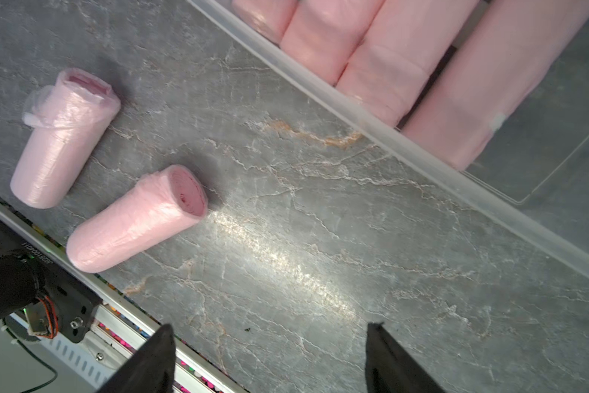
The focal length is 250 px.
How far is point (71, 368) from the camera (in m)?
0.330
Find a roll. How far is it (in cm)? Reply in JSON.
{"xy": [164, 205], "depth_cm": 20.7}
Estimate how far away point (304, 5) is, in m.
0.159
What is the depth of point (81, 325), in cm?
30.1
